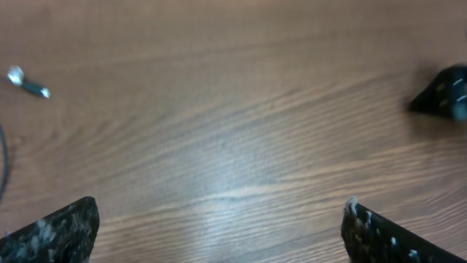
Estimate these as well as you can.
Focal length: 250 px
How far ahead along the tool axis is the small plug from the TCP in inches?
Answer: 9.2
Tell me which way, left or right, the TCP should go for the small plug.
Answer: left
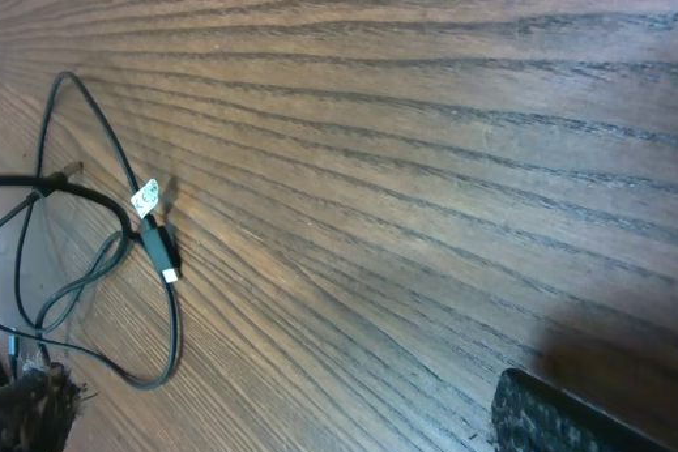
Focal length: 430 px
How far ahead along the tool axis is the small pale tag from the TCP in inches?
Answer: 4.7
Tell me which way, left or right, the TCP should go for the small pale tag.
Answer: left
